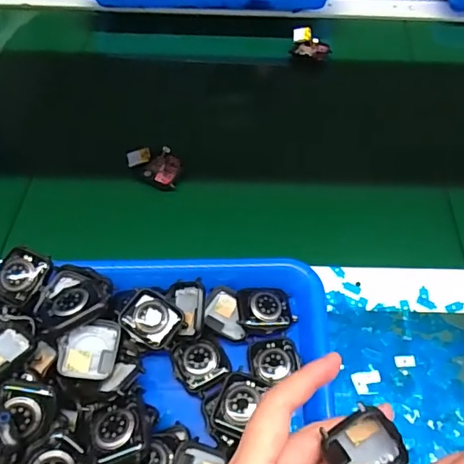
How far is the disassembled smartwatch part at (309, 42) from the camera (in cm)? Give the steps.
Opposite edges: (289, 51), (330, 51)
Physical span ≈ 5.1 cm
Span in the image = 330 − 289 = 41 px
Focal length ≈ 480 px
Distance = focal length × physical span ÷ span in the image = 480 × 5.1 ÷ 41 = 59.7 cm
